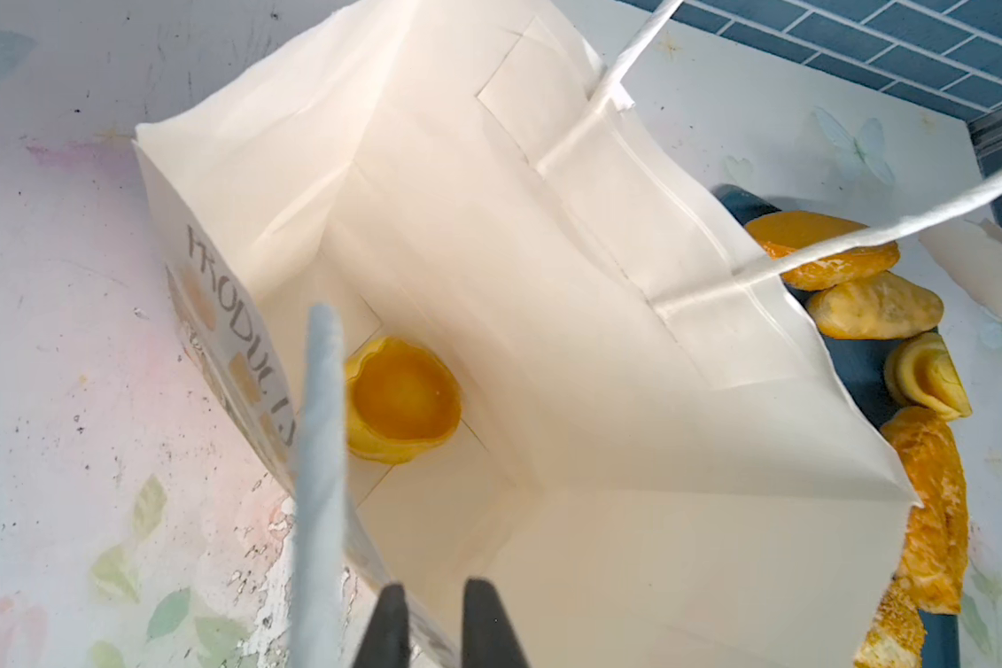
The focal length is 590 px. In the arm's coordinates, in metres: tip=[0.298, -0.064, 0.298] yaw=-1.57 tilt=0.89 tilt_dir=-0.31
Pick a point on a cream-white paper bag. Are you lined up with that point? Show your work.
Cream-white paper bag: at (392, 186)
Where the gripper would land if lowered straight down: (250, 537)
Offset right in the picture ≈ 0.034 m
Offset up in the picture ≈ 0.142 m
Picture right, in the arm's axes = (cos(yaw), sin(yaw)) = (cos(-1.57), sin(-1.57)) = (0.001, -1.000)
Picture up, in the arm's axes = (-sin(yaw), cos(yaw)) = (1.000, 0.001)
Move = offset right * picture right + offset up * picture up = 0.034 * (0.001, -1.000) + 0.142 * (1.000, 0.001) = (0.142, -0.034) m
Target = tip + move = (0.298, -0.064) + (0.142, -0.034) = (0.440, -0.098) m
Distance to move = sqrt(0.142^2 + (-0.034)^2) = 0.146 m
Lined up (within 0.02 m)? 0.146 >= 0.02, so no
